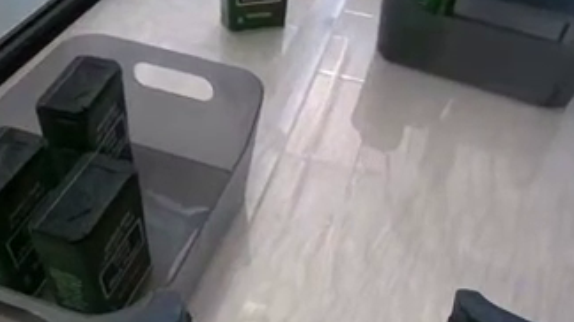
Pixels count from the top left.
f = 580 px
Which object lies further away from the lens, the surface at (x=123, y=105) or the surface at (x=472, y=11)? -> the surface at (x=472, y=11)
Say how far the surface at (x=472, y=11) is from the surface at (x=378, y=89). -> 16.3 cm
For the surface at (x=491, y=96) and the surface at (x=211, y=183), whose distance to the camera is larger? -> the surface at (x=491, y=96)
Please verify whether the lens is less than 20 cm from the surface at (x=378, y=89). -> no
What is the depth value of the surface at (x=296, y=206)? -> 40.2 cm
